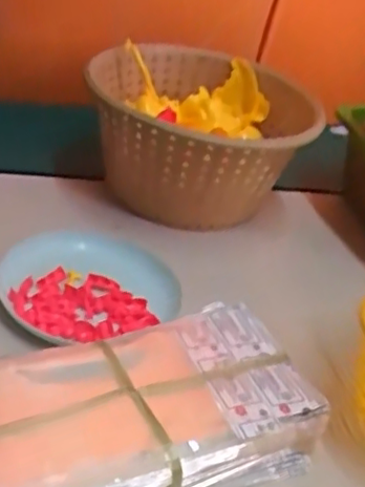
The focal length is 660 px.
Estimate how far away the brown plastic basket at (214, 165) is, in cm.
68.6
